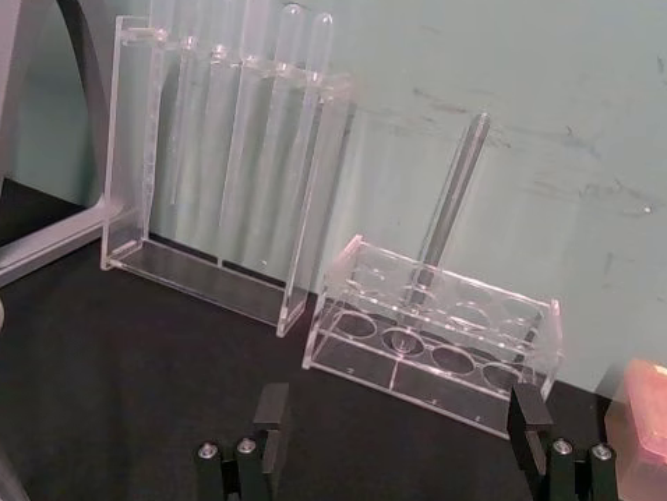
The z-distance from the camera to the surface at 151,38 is 14 inches.
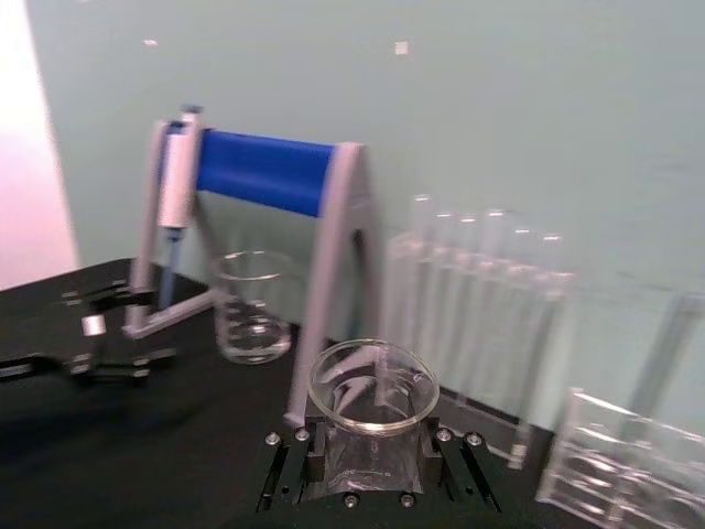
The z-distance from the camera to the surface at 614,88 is 13 inches.
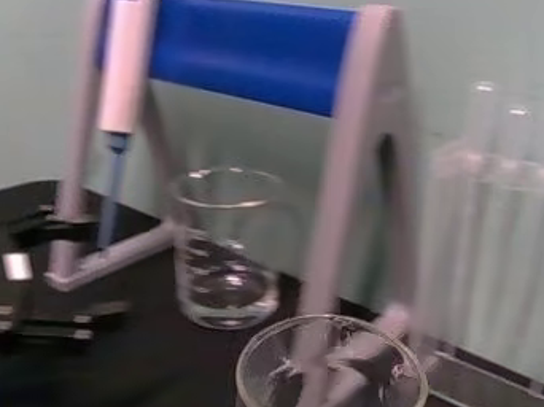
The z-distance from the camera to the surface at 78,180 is 22 inches.
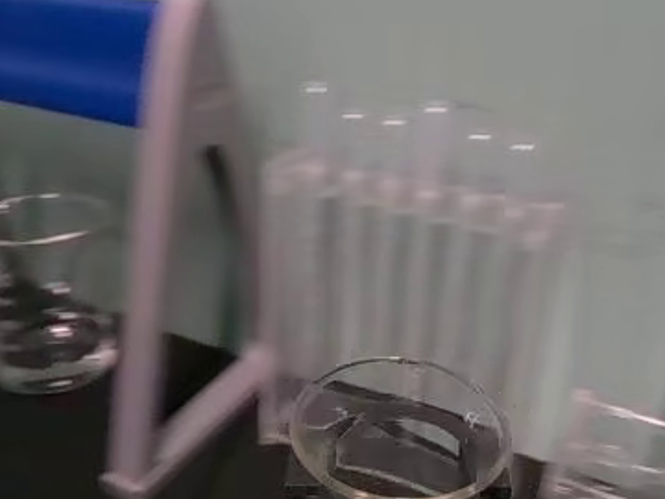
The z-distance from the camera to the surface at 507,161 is 14 inches.
